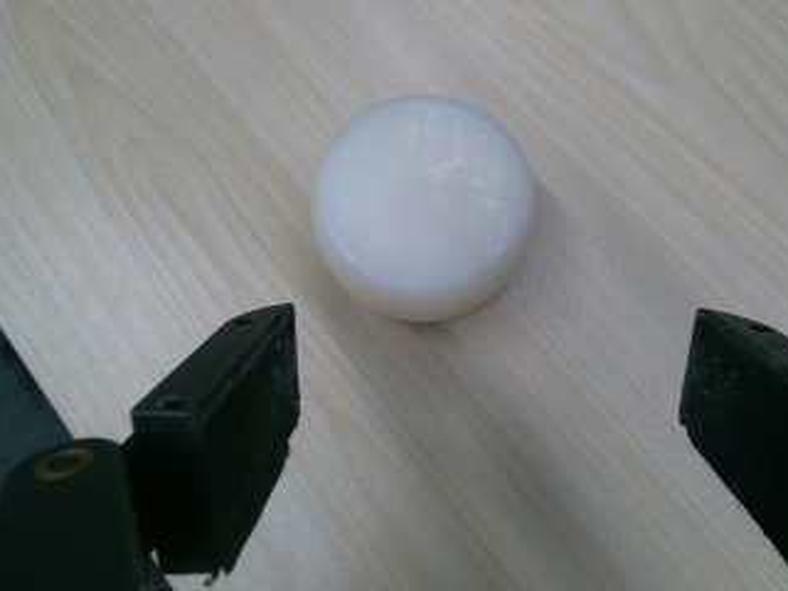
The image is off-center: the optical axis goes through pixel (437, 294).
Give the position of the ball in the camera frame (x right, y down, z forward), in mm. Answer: (-3, -24, 148)
